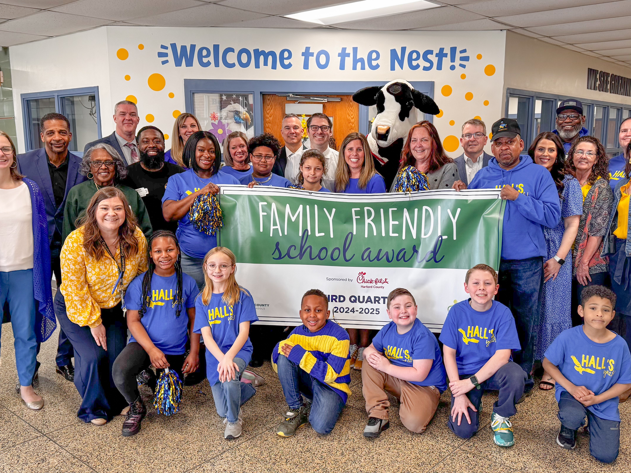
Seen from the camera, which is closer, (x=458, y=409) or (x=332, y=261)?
(x=458, y=409)

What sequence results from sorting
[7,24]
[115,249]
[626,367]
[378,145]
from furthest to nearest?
[7,24]
[378,145]
[115,249]
[626,367]

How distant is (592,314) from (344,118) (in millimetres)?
4124

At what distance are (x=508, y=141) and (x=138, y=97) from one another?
435 centimetres

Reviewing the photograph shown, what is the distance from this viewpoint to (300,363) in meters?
2.79

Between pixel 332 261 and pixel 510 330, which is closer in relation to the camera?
pixel 510 330

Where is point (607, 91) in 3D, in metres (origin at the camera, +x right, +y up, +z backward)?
(4.57, 2.27, -8.06)

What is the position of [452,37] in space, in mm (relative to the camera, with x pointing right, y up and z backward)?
(1518, 2200, -5773)

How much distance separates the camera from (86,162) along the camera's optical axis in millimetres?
3185

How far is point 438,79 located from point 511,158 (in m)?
3.10

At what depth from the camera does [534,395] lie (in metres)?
3.15

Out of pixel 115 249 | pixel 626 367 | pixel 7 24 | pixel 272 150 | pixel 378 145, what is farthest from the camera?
pixel 7 24

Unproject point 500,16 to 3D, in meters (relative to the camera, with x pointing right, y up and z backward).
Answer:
(1.82, 2.17, -5.12)

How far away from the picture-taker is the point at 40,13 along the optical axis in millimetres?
5201

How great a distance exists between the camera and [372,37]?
5.82m

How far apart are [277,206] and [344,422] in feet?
4.34

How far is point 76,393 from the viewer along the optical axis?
3296mm

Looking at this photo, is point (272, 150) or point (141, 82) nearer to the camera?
point (272, 150)

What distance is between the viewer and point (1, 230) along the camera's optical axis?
297 centimetres

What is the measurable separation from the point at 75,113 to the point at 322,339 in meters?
5.35

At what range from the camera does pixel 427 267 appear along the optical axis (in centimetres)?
313

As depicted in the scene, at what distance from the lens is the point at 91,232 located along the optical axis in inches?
111

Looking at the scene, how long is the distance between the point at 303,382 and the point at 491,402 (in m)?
1.16
